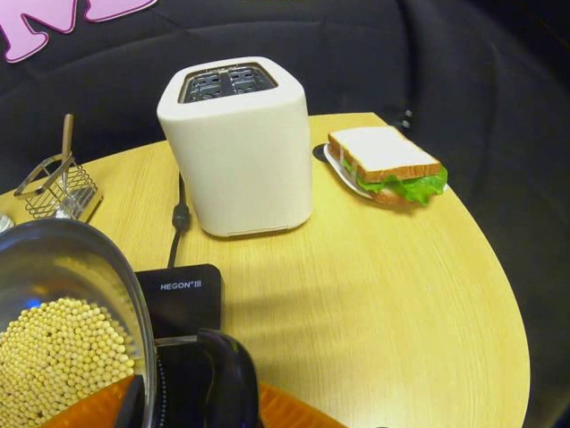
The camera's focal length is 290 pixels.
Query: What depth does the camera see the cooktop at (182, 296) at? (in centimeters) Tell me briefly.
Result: Relative to the camera, the cooktop at (182, 296) sits at a depth of 19.3 centimetres.
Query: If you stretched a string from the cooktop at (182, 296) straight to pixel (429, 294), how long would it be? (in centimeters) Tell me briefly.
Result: The cooktop at (182, 296) and pixel (429, 294) sit about 21.5 centimetres from each other.
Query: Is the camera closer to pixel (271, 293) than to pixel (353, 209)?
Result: yes
